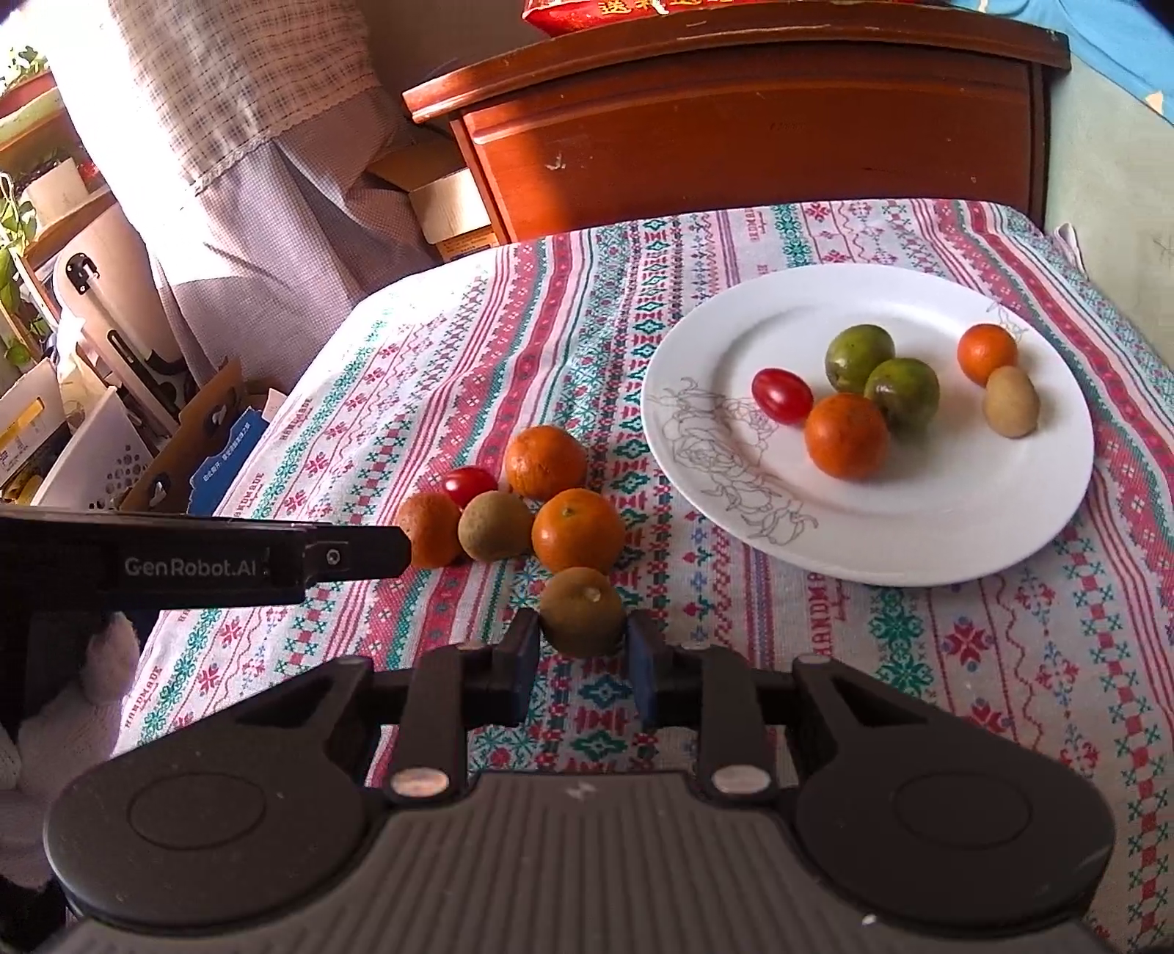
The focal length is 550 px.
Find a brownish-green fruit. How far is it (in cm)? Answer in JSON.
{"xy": [580, 610], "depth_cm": 13.7}
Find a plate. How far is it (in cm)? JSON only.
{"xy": [963, 501], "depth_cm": 15.8}
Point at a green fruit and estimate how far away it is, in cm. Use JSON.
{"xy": [858, 349], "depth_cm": 19.4}
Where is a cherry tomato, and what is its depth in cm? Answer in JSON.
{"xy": [780, 392], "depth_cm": 20.1}
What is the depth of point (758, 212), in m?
0.326
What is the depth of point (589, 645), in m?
0.137
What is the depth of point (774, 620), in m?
0.159
